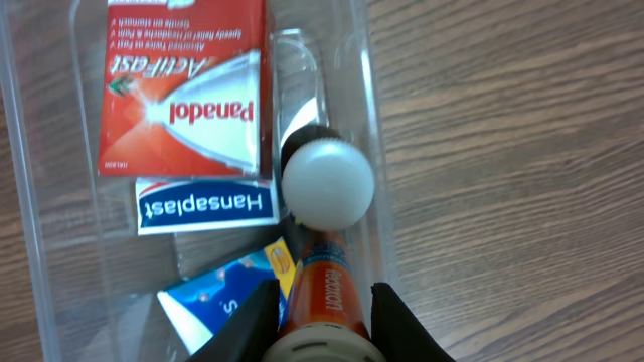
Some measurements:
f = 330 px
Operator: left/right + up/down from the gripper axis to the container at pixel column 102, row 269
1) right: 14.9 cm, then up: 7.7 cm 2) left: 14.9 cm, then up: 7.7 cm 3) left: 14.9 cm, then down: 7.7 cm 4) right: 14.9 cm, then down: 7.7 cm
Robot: 3
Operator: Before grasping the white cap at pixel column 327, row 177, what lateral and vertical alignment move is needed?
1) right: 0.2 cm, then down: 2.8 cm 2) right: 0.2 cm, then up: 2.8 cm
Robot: 2
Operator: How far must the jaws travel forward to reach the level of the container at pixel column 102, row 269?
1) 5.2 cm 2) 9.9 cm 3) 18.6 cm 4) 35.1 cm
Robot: 2
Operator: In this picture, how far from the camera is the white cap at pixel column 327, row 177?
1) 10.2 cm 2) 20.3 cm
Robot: 1
